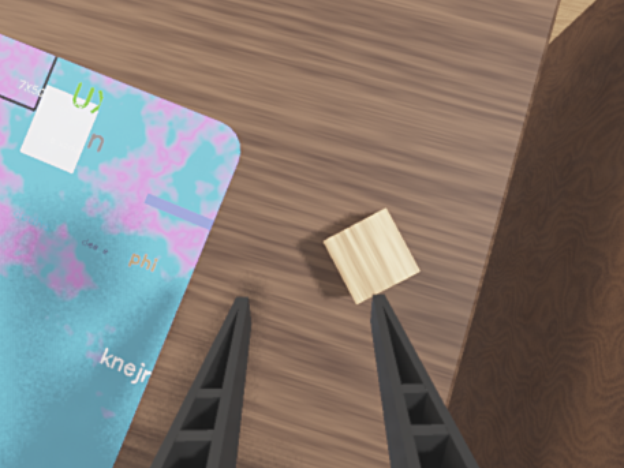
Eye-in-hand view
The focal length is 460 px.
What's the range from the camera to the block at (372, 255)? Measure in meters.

I'd estimate 0.174 meters.

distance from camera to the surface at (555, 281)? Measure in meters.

Estimated at 0.271 meters.

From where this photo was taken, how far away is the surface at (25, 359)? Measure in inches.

The camera is 8.3 inches from the surface at (25, 359).

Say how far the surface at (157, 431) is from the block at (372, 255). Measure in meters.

approx 0.124 meters

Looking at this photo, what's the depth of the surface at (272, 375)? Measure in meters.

Roughly 0.203 meters from the viewpoint.

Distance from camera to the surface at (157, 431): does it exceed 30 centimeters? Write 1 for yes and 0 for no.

0

